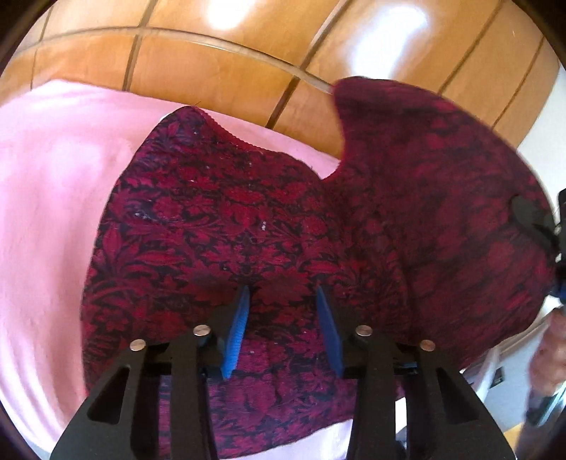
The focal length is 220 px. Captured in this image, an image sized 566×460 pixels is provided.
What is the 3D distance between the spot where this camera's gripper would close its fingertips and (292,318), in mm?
20

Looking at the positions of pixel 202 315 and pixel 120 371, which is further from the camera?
pixel 202 315

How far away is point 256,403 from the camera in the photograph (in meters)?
0.084

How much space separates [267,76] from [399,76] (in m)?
0.344

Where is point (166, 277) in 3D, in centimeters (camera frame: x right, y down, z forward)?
(-6.4, 2.3, 10.5)

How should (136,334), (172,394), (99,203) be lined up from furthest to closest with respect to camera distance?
(99,203), (136,334), (172,394)

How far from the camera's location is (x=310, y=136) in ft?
1.713

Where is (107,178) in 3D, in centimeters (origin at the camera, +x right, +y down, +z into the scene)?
(-18.0, -5.9, 16.3)

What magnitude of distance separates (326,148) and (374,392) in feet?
1.942

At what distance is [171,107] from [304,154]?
274 mm

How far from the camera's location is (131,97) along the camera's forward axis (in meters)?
0.276

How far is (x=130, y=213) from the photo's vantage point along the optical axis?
0.343 feet

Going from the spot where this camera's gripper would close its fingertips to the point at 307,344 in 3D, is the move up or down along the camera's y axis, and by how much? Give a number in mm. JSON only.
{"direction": "down", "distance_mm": 25}

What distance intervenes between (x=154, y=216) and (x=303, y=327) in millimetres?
107

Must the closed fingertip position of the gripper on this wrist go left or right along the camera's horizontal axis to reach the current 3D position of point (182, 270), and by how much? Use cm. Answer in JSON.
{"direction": "left", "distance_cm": 5.5}

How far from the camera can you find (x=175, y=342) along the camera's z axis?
0.064 meters

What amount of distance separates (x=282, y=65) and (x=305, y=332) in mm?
493

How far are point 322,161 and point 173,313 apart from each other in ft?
1.374

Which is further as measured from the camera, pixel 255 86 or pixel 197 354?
pixel 255 86

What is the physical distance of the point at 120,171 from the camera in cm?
17.6

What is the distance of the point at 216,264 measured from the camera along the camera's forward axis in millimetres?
118

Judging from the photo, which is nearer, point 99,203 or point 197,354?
point 197,354

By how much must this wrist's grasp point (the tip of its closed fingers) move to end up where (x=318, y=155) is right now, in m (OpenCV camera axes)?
(0.076, -0.209, 0.319)

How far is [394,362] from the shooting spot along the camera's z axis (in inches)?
2.39

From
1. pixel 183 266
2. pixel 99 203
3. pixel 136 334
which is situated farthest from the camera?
pixel 99 203

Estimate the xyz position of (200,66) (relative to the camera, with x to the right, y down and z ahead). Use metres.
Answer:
(-0.176, -0.357, 0.331)

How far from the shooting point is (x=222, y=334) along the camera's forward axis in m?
0.074
